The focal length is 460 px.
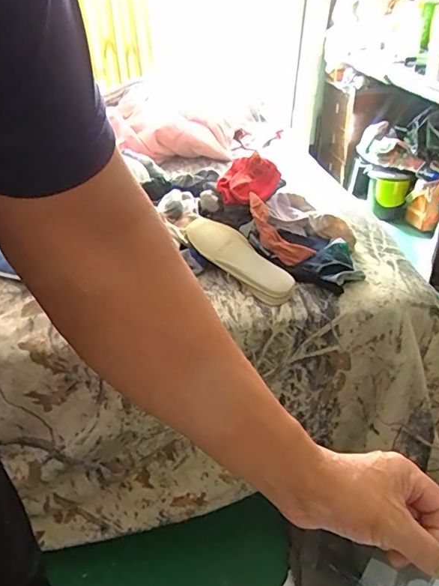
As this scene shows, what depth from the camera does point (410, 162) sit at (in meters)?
2.481

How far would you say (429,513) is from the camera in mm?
363

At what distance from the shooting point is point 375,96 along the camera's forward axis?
2.545 meters

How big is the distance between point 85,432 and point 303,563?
61.6 centimetres

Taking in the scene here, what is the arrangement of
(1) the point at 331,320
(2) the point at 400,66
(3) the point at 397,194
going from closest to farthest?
(1) the point at 331,320, (2) the point at 400,66, (3) the point at 397,194

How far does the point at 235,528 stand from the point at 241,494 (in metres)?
0.179

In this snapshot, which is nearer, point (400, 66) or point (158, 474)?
point (158, 474)

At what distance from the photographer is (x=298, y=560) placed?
105.9cm

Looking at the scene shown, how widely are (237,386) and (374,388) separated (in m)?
0.635

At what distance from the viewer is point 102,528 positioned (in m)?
1.008

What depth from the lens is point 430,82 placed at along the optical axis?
174.4 centimetres

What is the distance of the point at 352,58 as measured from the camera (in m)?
2.582

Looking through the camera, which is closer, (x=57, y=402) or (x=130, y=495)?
(x=57, y=402)

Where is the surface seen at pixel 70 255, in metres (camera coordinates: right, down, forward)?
(-0.090, -0.022, 0.278)

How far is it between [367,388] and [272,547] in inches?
19.29

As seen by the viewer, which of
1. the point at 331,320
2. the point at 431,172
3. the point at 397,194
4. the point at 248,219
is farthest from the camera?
the point at 397,194

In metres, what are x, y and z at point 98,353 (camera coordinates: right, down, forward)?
(-0.081, 0.040, 0.306)

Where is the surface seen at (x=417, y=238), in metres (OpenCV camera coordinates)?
(1.057, -0.290, 2.450)

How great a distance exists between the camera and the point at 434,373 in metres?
0.872

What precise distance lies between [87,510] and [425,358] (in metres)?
0.776

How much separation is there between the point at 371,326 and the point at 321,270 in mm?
128

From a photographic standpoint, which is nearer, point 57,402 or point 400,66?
point 57,402

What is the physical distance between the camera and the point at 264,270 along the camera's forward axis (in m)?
0.813
